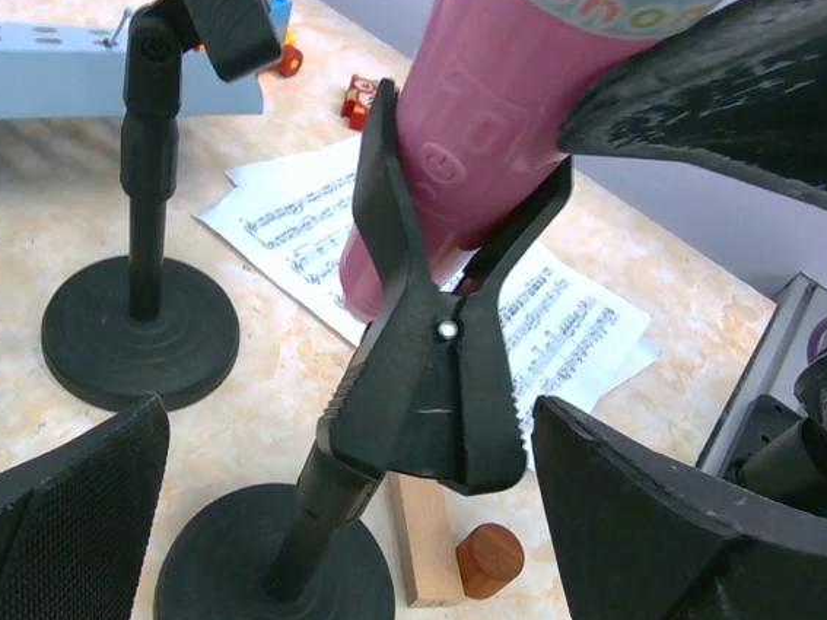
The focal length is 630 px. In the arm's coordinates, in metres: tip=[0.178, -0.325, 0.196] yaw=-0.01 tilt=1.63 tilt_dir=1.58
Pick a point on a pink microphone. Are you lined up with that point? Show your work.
Pink microphone: at (527, 38)
Where the gripper would land if lowered straight down: (350, 413)
Error right in the image ≈ -0.001 m
Error up in the image ≈ -0.007 m, ignoring height (the point only appears above the landing spot because of the viewpoint)
Image right, in the arm's axes = (cos(yaw), sin(yaw)) = (cos(-0.01), sin(-0.01)) = (1.000, -0.010)
Image up, in the arm's axes = (-sin(yaw), cos(yaw)) = (0.010, 1.000)
Move = error right × image right + error up × image up = -0.001 × (1.000, -0.010) + (-0.007) × (0.010, 1.000) = (-0.001, -0.007) m
Goal = tip + move = (0.178, -0.325) + (-0.001, -0.007) = (0.177, -0.332) m
Length of the move = √((-0.001)² + (-0.007)²) = 0.007 m
Lined up (within 0.02 m)? 0.007 < 0.02, so yes
